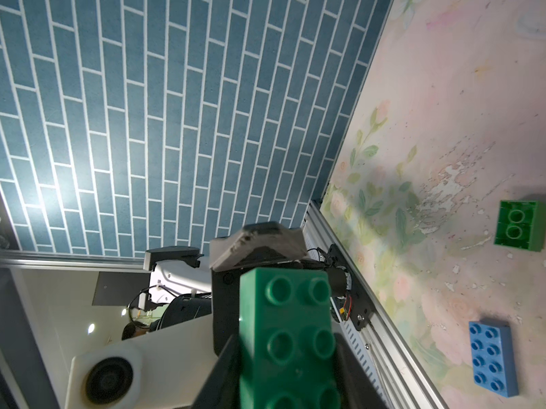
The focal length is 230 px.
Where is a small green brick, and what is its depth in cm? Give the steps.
Pixel: (521, 230)
Opposite edges: (518, 248), (525, 200)
Apparent size = √((525 - 518)² + (248 - 200)²) = 49 px
True size ≈ 4.8 cm
Depth = focal length × true size / apparent size = 230 × 4.8 / 49 = 22.5 cm
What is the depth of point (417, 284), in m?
0.368
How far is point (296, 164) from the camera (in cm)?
69.7
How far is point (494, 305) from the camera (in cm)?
27.2
